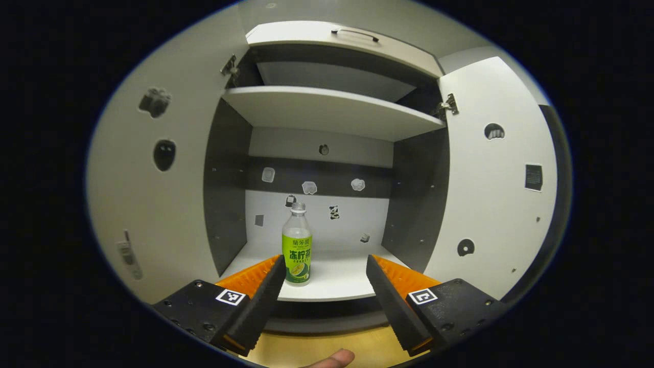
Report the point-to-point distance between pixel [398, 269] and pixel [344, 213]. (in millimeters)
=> It comes to 392 mm.
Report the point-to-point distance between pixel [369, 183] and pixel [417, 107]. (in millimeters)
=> It comes to 309 mm.
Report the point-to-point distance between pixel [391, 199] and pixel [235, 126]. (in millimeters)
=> It comes to 519 mm.
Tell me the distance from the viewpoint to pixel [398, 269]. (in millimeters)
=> 111 mm.
